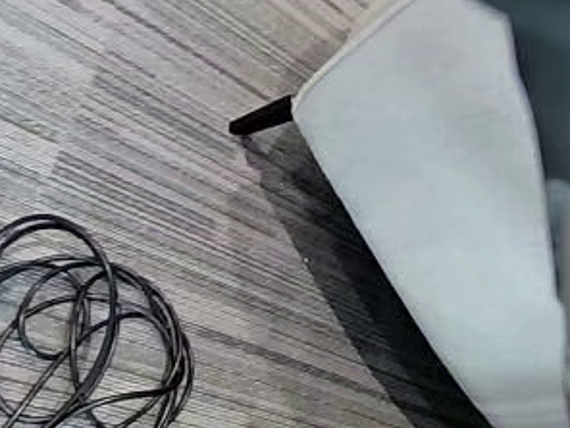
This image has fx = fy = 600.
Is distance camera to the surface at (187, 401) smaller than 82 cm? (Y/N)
Y
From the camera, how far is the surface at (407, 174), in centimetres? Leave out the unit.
59.8
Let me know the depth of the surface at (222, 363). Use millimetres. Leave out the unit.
667
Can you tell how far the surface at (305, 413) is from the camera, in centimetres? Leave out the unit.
71.7
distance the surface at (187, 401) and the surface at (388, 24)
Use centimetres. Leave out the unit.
42.0
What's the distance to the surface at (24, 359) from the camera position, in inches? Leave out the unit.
21.0
